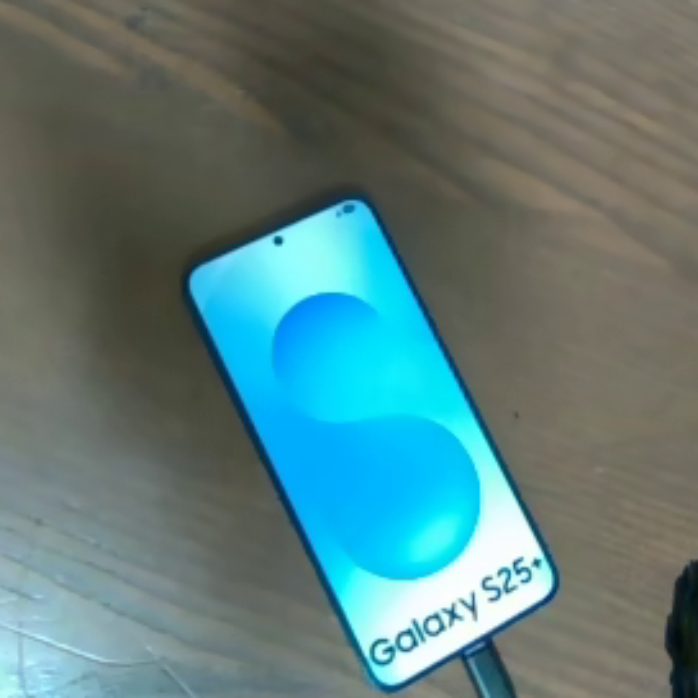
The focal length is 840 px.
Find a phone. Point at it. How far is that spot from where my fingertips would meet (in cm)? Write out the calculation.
Where the fingertips would meet: pixel (273, 601), depth ≈ 9.5 cm
Phone: pixel (414, 524), depth ≈ 28.2 cm
Ahead = object depth − fingertip depth = 28.2 − 9.5 = 18.7 cm
Right of the fingertips ≈ 4.6 cm
Down from the fingertips ≈ 4.0 cm
Total distance = √(ahead² + right² + down²) = √(18.7² + 4.6² + 4.0²) = 19.7 cm
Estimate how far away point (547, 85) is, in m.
0.333
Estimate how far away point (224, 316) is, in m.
0.284
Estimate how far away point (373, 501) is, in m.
0.281
